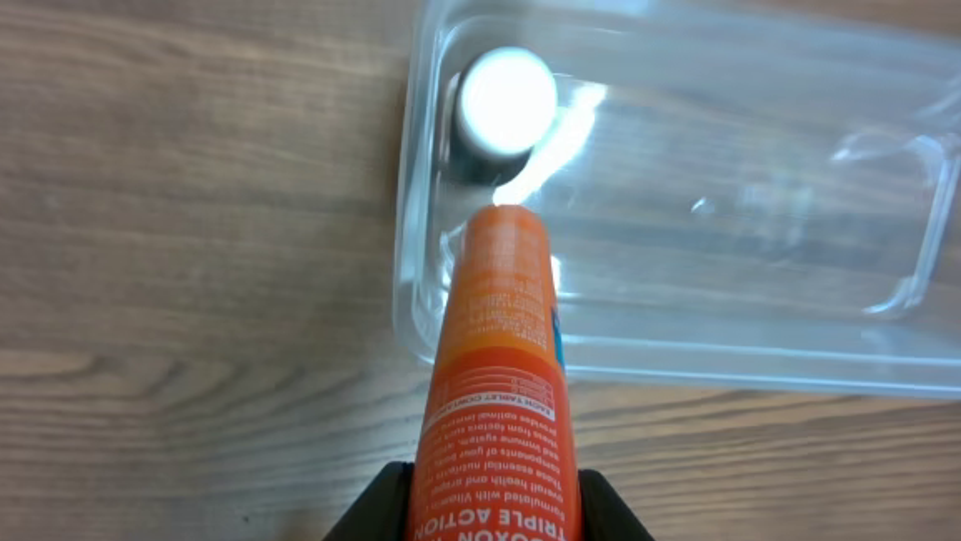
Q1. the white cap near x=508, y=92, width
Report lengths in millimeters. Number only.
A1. 30

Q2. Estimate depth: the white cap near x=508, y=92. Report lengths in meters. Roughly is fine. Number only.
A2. 0.16

